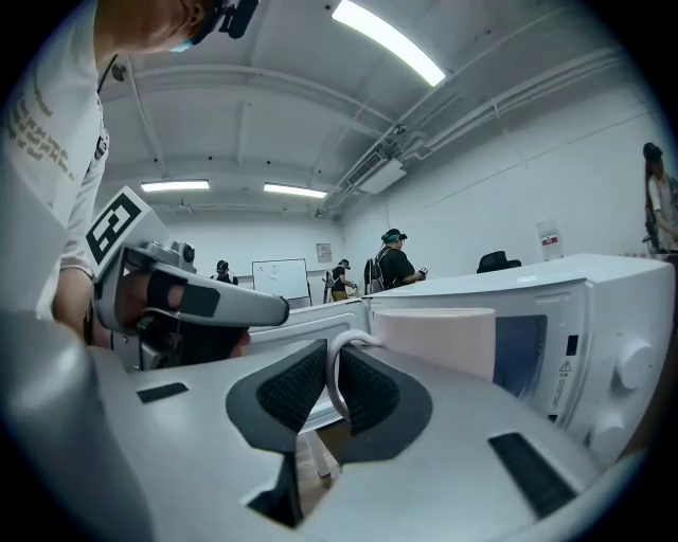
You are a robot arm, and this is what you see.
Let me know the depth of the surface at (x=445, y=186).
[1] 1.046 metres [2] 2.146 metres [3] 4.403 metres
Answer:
2
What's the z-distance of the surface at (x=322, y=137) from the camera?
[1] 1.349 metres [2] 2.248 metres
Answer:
2
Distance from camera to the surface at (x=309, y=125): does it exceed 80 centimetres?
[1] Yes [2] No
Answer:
1
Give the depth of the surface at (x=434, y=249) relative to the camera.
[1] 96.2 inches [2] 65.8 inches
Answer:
1
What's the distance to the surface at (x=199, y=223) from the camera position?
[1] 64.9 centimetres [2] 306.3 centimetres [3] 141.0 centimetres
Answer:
2
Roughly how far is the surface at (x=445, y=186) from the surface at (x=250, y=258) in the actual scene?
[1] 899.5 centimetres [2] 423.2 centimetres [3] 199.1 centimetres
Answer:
2
